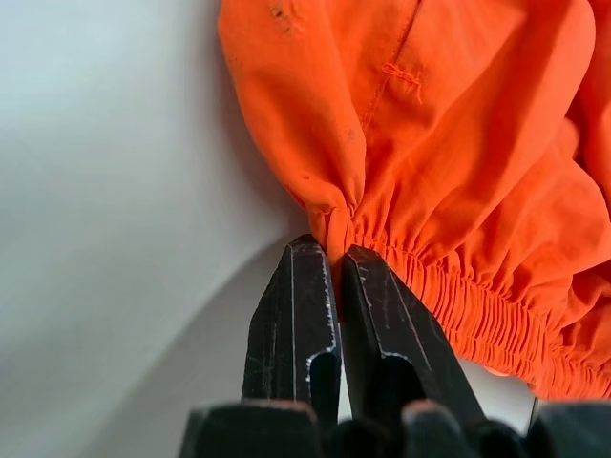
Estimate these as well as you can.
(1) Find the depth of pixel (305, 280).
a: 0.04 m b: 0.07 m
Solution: b
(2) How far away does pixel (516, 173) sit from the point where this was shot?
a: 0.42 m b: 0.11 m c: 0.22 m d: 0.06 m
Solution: b
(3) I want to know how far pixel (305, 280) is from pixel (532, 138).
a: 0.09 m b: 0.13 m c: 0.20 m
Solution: a
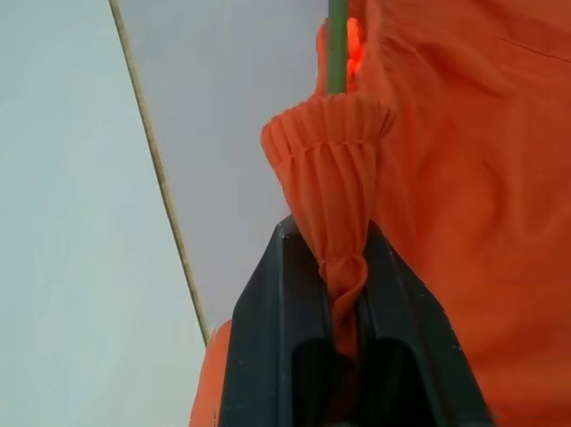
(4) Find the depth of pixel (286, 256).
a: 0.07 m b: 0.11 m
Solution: a
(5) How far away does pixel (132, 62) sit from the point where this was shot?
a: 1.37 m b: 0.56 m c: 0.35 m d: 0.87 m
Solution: c
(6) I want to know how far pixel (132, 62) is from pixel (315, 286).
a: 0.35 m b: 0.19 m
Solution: a
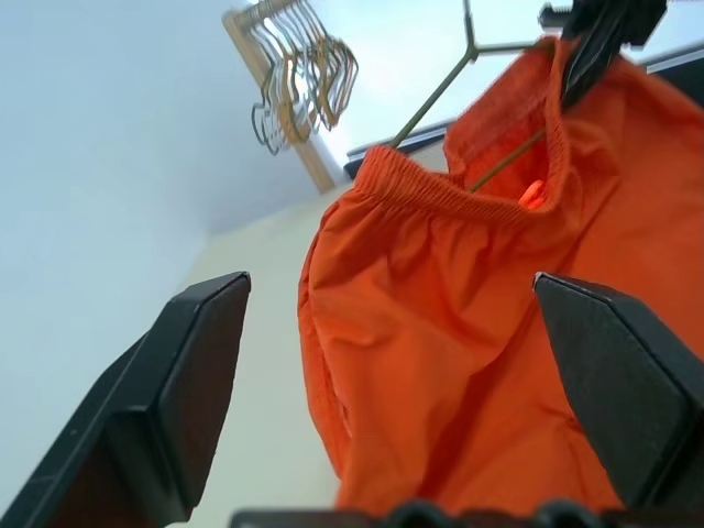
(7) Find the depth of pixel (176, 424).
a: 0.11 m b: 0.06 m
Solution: b
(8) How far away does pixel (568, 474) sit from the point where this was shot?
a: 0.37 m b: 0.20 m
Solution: b
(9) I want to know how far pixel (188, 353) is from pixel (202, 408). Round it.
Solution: 0.01 m.
